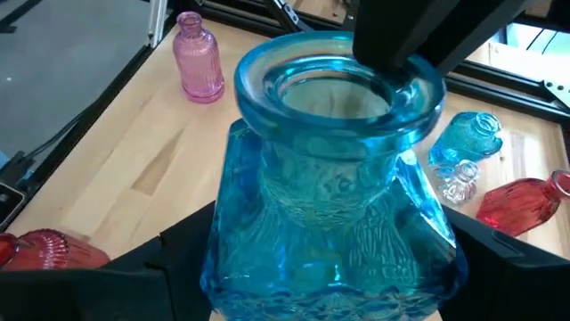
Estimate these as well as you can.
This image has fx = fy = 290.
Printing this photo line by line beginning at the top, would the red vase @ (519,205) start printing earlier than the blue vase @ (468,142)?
no
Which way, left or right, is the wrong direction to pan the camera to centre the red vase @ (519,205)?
left
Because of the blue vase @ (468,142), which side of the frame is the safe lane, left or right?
left
